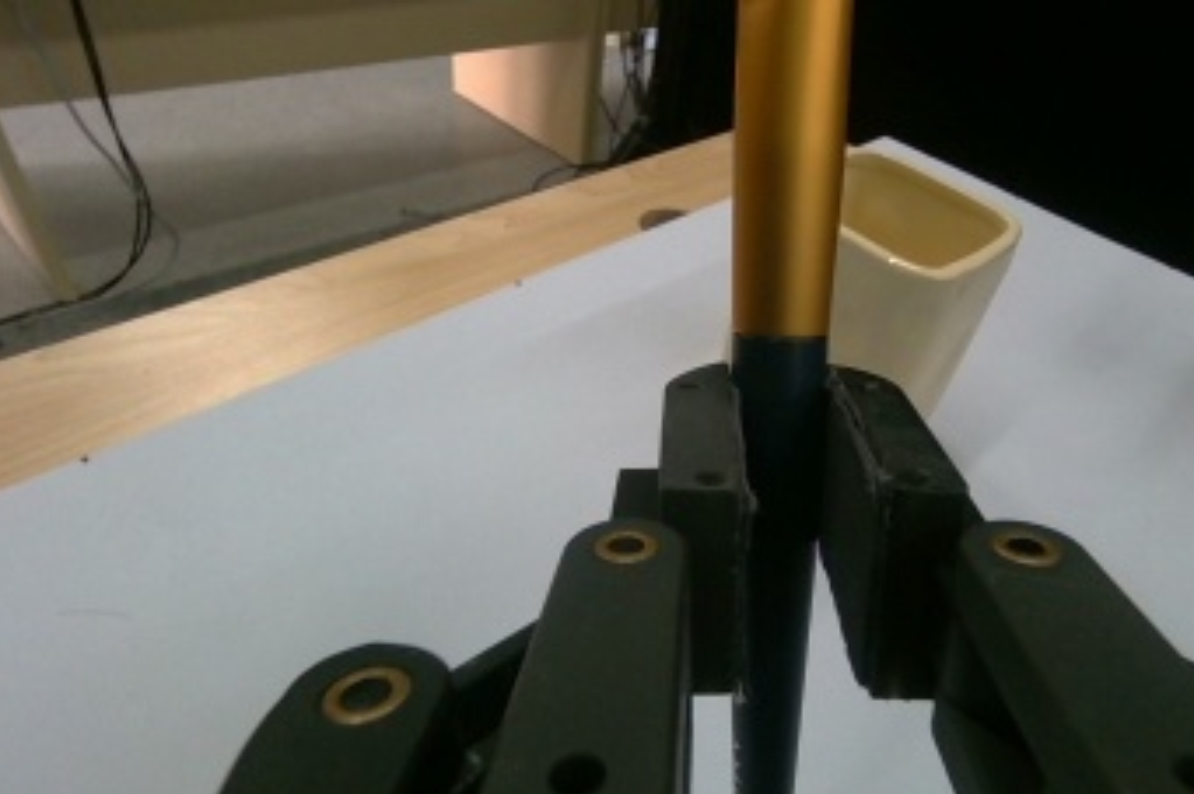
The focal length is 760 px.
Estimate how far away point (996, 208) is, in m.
0.30
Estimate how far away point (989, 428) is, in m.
0.38
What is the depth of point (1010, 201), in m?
0.59
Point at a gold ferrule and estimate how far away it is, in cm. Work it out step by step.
Position in the image: (817, 50)
Edge pixels: (735, 165), (840, 170)
Span in the image = √((840 − 735)² + (170 − 165)²) = 105 px
Real span ≈ 1.3 cm
Depth = focal length × real span / span in the image = 760 × 1.3 / 105 = 9.4 cm
